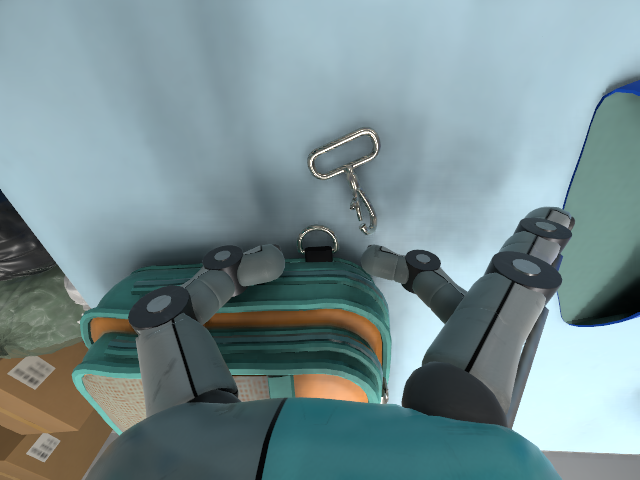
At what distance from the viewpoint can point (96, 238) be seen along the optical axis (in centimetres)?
14.3

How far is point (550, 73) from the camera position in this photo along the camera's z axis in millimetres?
93

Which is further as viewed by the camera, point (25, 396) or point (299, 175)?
point (25, 396)

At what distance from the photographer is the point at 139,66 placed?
0.316ft

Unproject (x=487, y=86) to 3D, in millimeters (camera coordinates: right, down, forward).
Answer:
(67, -61, 96)

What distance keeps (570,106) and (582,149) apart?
2.2cm

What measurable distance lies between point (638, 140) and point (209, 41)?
0.183m

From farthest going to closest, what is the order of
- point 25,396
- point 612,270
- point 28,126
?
1. point 25,396
2. point 612,270
3. point 28,126

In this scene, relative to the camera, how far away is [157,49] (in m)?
0.093

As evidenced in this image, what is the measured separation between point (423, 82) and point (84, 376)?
0.202 meters

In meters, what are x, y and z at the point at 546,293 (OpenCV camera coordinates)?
(0.054, 0.013, 0.057)

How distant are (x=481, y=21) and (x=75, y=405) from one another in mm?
1982

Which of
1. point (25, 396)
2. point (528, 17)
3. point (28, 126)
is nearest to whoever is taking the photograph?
point (528, 17)

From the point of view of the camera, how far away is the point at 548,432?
10.52 inches

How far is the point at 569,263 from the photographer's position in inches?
5.52

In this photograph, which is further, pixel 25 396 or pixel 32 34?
pixel 25 396

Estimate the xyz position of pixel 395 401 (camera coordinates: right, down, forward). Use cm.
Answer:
(7.6, 16.2, 24.0)

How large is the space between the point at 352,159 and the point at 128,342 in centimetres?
13.7

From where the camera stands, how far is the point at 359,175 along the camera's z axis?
11.7cm

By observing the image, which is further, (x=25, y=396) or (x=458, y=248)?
(x=25, y=396)

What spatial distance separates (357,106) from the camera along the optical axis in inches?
3.99

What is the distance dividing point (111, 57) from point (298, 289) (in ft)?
0.404

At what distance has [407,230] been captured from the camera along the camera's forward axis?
0.437ft
